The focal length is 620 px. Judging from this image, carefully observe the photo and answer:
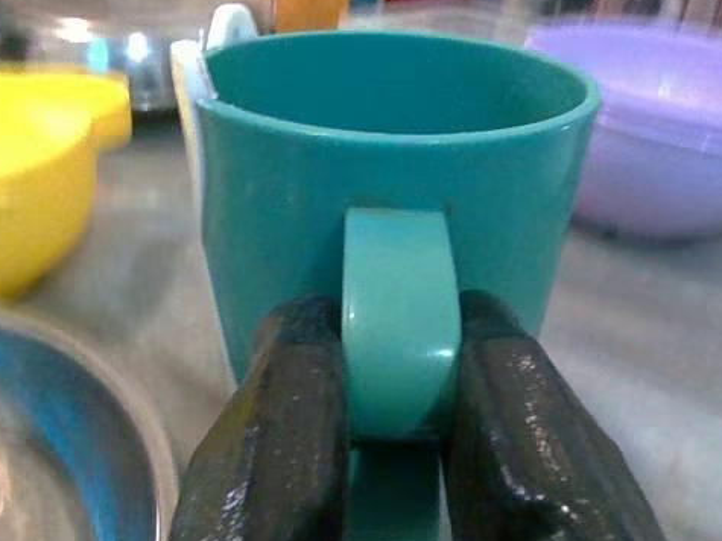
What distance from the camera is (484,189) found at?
3.97 inches

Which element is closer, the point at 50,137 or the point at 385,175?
the point at 385,175

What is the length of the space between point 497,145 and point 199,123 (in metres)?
0.053

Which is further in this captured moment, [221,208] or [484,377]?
[221,208]

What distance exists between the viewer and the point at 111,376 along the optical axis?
14.3 centimetres

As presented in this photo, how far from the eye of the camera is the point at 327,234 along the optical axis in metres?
0.104

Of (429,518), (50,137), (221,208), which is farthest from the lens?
(50,137)

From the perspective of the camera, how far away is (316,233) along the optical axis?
10.5 cm

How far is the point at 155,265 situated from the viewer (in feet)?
0.797

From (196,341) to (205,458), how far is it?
15.0cm

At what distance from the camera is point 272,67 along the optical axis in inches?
6.42

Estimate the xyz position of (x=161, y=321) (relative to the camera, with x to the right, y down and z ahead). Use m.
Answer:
(-0.070, 0.018, 0.214)

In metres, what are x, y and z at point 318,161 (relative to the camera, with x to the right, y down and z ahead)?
(-0.007, -0.017, 0.098)

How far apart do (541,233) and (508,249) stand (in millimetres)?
11

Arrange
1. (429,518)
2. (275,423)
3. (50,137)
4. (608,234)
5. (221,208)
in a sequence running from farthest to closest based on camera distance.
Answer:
(608,234) > (50,137) > (221,208) > (429,518) > (275,423)

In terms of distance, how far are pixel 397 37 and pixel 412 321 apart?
12.0 cm

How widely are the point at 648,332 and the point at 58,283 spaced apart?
228 mm

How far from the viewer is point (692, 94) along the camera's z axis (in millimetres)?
331

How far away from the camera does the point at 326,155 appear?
97mm

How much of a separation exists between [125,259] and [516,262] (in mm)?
177

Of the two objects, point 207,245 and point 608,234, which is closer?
point 207,245

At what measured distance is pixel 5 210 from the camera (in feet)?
0.569

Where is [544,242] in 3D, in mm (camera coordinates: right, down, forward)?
(37, -6, 123)
